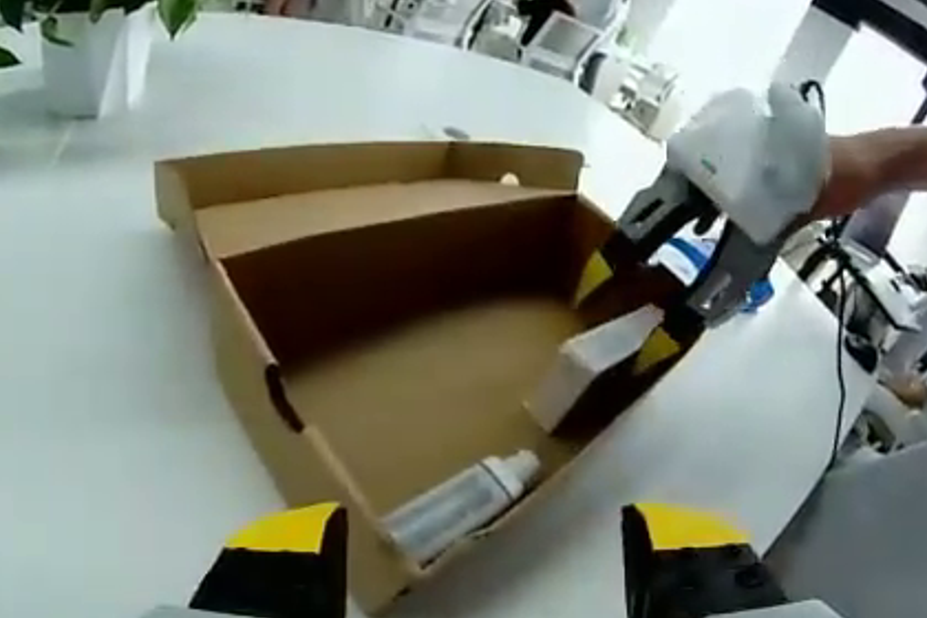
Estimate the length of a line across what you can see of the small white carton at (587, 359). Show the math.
True size ~ 10.2 cm
Endpoints: (531, 413), (643, 307)
Size in pixels = sqrt((643 - 531)**2 + (413 - 307)**2) = 154 px
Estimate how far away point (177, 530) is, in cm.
16.3
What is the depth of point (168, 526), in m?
0.162
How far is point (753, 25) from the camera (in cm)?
393.1
